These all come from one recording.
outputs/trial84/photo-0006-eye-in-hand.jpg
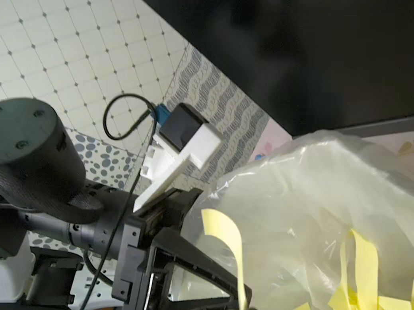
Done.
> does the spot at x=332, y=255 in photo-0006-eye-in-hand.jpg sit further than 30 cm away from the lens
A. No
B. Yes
A.
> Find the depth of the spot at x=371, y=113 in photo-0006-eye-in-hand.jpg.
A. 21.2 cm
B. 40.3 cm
A.
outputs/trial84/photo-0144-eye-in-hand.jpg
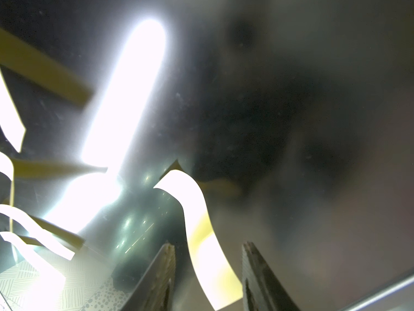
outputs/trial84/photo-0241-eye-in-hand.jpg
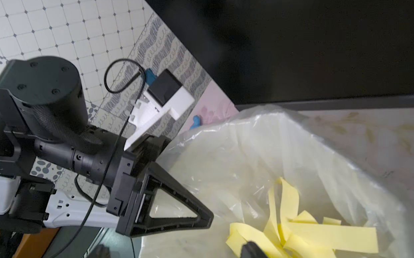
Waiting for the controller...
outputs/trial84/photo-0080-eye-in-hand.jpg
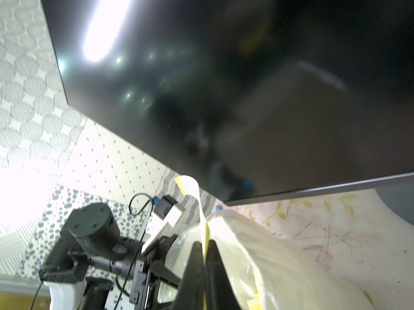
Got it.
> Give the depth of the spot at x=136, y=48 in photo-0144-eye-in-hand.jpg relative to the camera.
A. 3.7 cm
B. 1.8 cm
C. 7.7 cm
C.
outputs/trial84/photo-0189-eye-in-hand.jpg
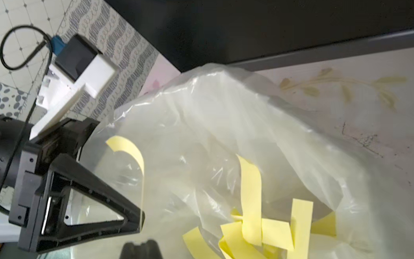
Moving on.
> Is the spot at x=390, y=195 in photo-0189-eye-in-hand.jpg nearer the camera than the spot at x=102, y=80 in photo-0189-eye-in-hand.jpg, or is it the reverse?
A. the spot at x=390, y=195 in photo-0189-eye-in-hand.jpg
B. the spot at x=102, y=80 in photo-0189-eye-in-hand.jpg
A.
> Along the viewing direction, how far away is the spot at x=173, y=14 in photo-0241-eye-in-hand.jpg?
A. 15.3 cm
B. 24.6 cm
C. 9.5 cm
B.
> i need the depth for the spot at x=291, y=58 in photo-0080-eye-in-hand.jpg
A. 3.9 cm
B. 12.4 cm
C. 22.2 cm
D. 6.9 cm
B.
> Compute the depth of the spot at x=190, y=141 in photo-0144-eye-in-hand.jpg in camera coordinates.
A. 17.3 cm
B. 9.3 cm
B.
